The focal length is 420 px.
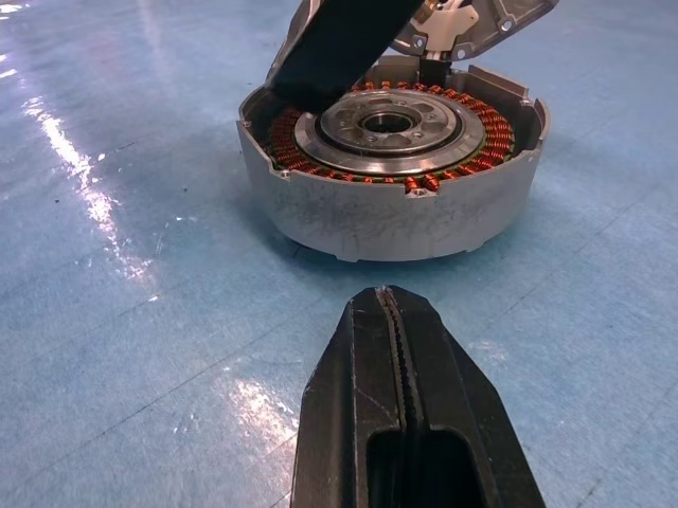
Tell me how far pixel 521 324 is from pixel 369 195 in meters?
0.051

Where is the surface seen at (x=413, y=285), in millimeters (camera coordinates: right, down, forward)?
(23, 9, 117)

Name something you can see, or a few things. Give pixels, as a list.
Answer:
- motor housing (392, 180)

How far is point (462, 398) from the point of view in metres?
0.063

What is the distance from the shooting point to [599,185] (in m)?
0.142

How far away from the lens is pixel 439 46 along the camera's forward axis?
14.6cm

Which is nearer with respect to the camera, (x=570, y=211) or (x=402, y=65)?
(x=570, y=211)

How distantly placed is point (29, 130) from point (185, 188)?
0.111m

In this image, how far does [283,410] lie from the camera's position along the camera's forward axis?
0.299 ft

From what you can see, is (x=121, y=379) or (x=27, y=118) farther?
(x=27, y=118)

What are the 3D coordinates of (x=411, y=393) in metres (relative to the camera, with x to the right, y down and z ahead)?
(0.012, 0.021, 0.063)

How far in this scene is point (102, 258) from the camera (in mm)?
132

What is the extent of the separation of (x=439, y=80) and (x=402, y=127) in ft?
0.111

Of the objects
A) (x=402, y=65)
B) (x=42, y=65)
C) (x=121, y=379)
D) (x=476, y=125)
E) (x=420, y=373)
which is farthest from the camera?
(x=42, y=65)

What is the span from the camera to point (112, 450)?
87 mm

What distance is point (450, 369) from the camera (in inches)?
2.66

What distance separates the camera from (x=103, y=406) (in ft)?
0.310

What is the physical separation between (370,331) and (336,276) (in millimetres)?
45
